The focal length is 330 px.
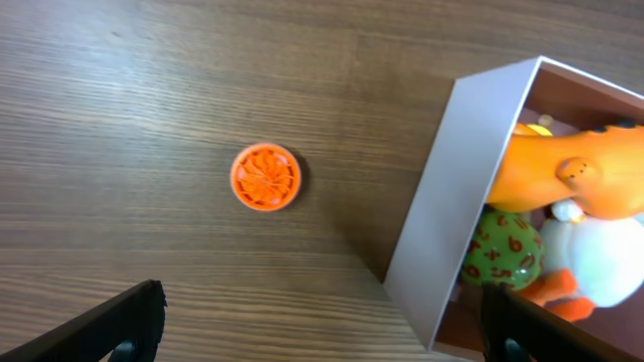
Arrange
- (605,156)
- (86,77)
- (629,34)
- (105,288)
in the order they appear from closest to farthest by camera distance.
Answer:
(605,156) → (86,77) → (105,288) → (629,34)

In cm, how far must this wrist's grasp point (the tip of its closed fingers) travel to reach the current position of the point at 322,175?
18.1

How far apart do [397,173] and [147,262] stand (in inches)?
8.69

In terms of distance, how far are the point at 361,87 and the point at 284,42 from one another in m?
0.070

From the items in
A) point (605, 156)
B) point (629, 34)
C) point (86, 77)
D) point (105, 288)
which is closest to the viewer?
point (605, 156)

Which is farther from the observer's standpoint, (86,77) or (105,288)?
(105,288)

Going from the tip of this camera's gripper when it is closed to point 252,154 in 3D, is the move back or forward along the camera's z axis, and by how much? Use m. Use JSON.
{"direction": "forward", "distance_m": 0.144}

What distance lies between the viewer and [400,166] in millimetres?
279

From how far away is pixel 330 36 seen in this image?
0.256 m

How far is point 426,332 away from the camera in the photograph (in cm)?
20.6

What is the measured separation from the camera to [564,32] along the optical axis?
27.8 centimetres

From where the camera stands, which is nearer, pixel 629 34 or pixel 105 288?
pixel 105 288

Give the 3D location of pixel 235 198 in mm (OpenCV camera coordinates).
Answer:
(-71, 14, 266)

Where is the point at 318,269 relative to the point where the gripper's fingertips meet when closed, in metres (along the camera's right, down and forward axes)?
(-0.003, 0.043, 0.189)

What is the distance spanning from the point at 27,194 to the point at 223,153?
0.151m

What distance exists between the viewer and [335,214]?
27.8 cm

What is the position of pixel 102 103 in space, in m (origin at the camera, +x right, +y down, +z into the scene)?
(-0.166, -0.059, 0.244)

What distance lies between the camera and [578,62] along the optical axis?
0.930 feet

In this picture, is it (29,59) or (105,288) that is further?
(105,288)

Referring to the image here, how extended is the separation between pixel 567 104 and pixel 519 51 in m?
0.065

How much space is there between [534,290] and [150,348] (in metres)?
0.261

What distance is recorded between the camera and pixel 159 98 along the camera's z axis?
0.248 m

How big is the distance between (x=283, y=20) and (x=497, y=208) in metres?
0.218

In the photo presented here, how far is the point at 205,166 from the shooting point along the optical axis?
0.852ft

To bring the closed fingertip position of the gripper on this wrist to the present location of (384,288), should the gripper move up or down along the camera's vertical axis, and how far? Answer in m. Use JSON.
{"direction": "down", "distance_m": 0.061}

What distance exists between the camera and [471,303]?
0.307 m

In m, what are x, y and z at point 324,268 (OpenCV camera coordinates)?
(0.001, 0.076, 0.285)
